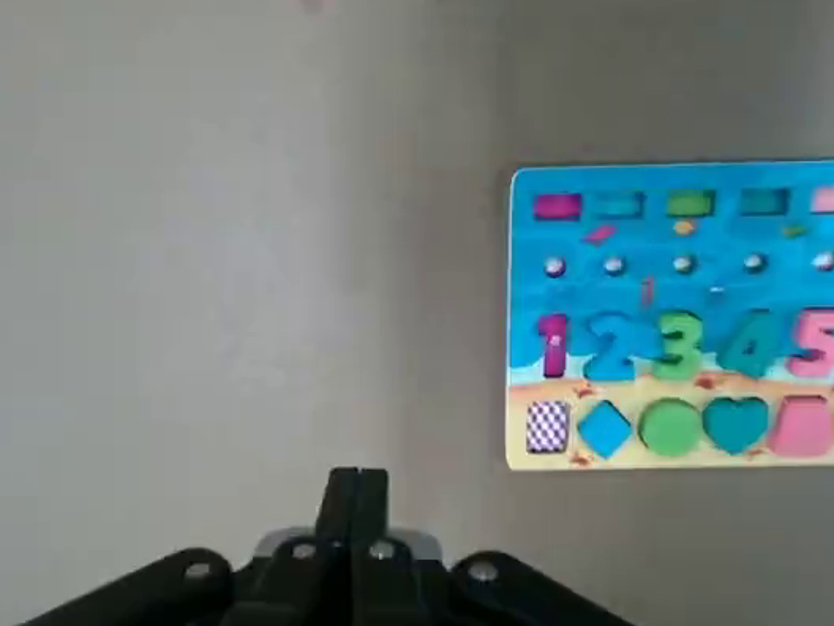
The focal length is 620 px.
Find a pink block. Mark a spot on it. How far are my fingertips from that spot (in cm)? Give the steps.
Where the fingertips would meet: pixel (362, 501), depth ≈ 15.6 cm
Pink block: pixel (804, 432), depth ≈ 35.7 cm
Ahead = object depth - fingertip depth = 35.7 - 15.6 = 20.1 cm
Right of the fingertips ≈ 24.9 cm
Down from the fingertips ≈ 2.5 cm
Distance = √(ahead² + right² + down²) = √(20.1² + 24.9² + 2.5²) = 32.1 cm
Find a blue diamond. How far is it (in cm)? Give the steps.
Location: (604, 429)
Edge pixels: (588, 445), (620, 414)
Size in pixels = √((620 - 588)² + (445 - 414)²) = 45 px
Actual size ≈ 2.6 cm
Depth = focal length × actual size / size in pixels = 620 × 2.6 / 45 = 35.8 cm
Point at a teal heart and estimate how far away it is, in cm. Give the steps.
Location: (733, 421)
Edge pixels: (705, 427), (766, 424)
Size in pixels = √((766 - 705)² + (427 - 424)²) = 61 px
Actual size ≈ 3.6 cm
Depth = focal length × actual size / size in pixels = 620 × 3.6 / 61 = 36.6 cm
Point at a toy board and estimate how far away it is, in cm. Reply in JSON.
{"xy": [702, 310], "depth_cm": 33.8}
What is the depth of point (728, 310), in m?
0.338
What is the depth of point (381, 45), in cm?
30.7
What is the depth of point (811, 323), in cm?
33.8
